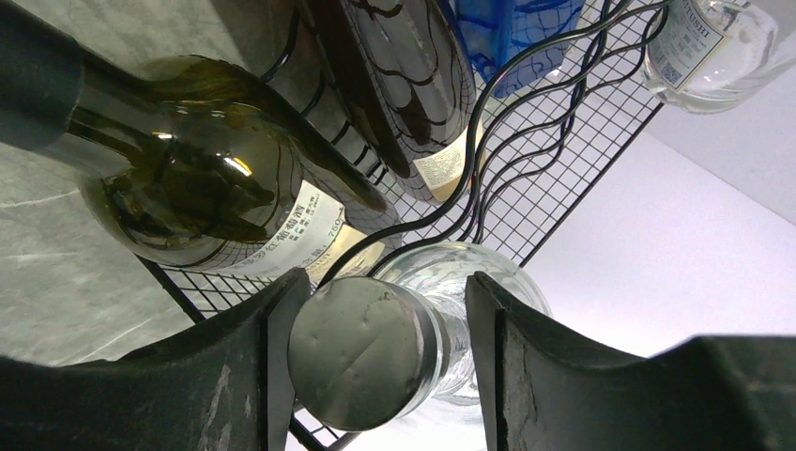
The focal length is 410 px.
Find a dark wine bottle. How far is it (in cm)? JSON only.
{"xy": [222, 190], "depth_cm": 12.6}
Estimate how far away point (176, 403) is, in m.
0.058
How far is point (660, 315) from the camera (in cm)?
46.1
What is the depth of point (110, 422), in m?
0.049
